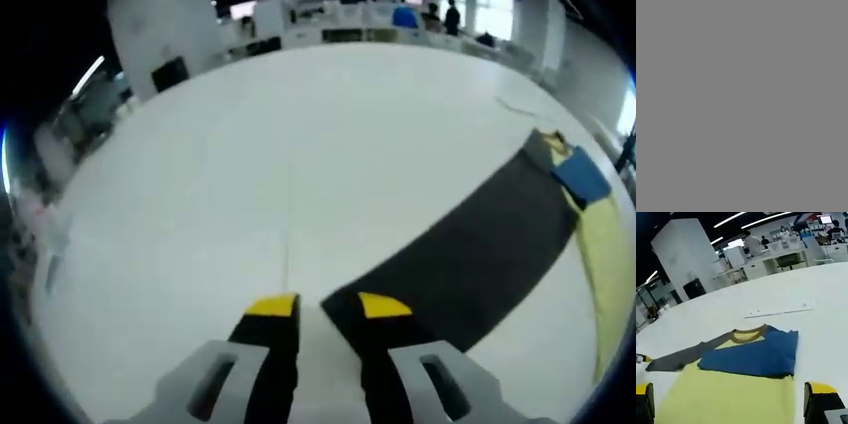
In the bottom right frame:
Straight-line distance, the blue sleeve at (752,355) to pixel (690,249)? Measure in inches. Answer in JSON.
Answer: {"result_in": 123.0}
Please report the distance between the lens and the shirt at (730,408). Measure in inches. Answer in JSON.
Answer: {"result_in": 9.3}
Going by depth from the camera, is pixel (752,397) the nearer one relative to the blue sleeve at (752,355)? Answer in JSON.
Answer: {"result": true}
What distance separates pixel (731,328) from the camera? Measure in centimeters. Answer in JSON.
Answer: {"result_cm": 53.8}
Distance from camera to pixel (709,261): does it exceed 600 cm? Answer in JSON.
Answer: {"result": false}
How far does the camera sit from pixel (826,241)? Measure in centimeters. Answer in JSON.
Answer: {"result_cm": 165.6}
